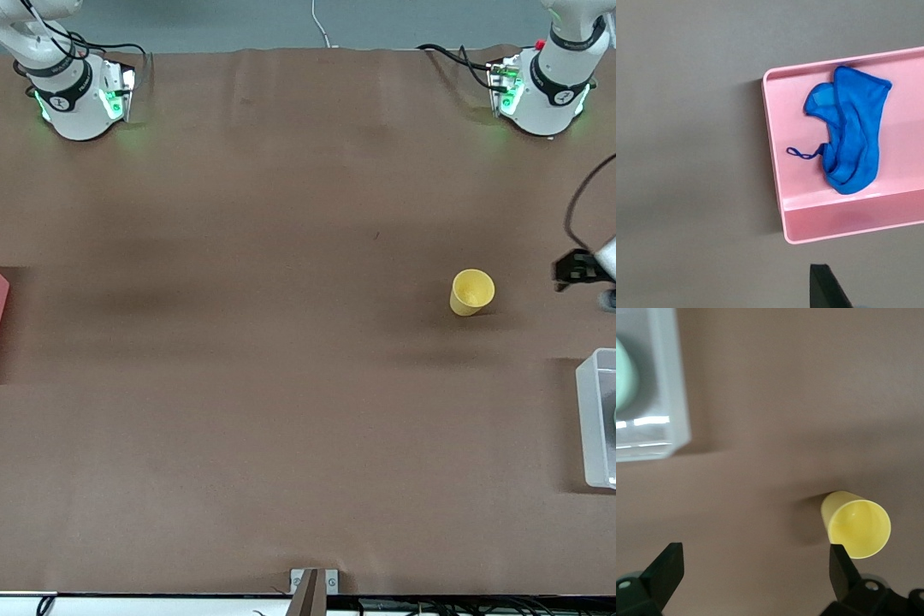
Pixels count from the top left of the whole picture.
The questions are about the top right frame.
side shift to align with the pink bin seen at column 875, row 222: Right: 232 millimetres.
